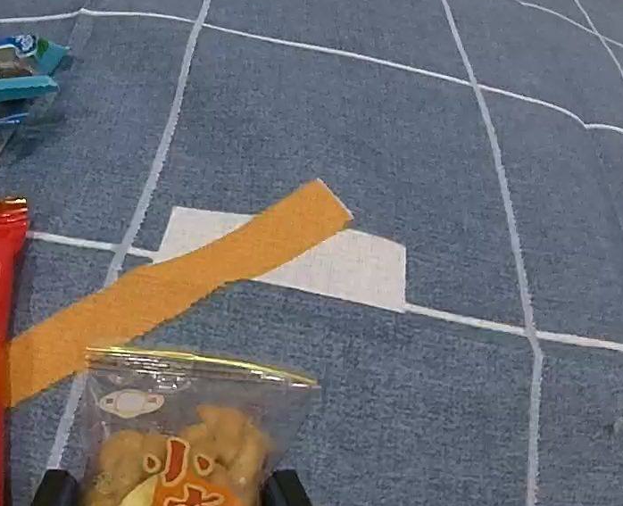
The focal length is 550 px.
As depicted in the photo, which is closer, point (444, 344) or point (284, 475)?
point (284, 475)

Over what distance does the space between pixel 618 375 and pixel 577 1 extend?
1.039 ft

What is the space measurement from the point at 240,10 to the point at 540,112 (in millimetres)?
147

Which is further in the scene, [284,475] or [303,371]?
[303,371]

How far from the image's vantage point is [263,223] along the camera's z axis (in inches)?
6.59

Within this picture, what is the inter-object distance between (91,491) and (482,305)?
0.403ft

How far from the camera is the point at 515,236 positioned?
0.18m

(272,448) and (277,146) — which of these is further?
(277,146)

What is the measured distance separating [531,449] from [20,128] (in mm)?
199

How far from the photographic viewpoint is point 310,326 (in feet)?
0.49

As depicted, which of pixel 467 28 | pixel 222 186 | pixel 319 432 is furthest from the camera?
pixel 467 28

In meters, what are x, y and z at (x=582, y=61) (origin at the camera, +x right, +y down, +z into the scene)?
(0.168, -0.117, 0.286)

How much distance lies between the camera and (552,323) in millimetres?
166

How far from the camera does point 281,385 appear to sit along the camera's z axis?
0.12 m

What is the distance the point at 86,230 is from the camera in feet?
0.51

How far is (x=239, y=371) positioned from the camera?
0.400ft

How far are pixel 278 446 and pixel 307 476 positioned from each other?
1.4cm

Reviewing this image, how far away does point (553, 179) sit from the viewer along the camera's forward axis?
209 millimetres

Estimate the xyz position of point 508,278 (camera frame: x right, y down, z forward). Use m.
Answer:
(0.065, 0.006, 0.173)

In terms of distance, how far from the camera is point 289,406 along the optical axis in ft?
0.41

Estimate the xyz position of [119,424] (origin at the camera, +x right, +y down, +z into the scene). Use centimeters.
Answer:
(-4.1, 3.7, 10.9)

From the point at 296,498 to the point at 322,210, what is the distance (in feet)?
0.32

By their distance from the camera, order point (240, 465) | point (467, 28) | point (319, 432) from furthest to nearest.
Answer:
1. point (467, 28)
2. point (319, 432)
3. point (240, 465)
